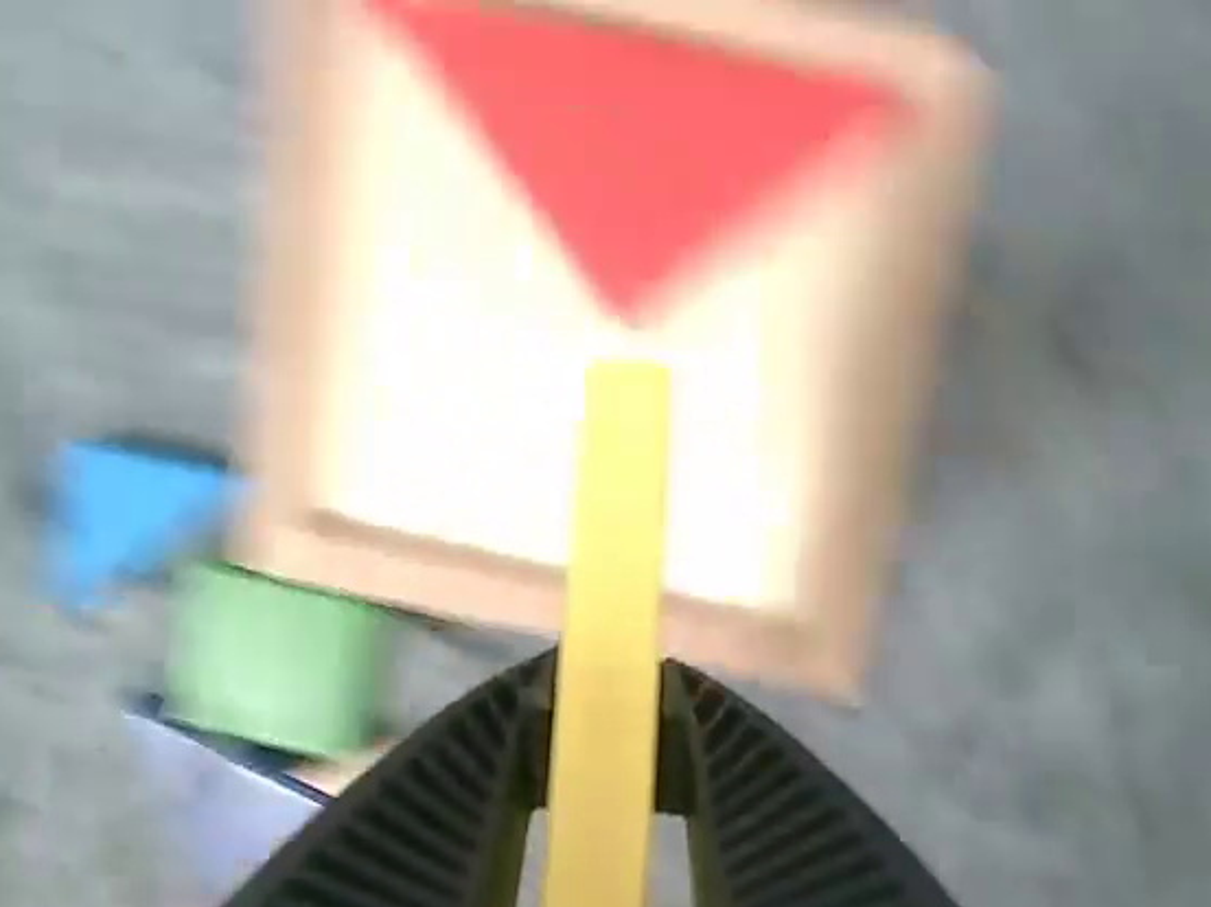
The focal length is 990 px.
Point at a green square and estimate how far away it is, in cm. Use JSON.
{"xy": [277, 662], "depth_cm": 20.9}
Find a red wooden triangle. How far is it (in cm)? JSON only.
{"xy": [647, 141], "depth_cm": 17.4}
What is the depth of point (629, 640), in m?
0.111
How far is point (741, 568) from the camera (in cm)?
20.1
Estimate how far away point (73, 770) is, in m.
0.217
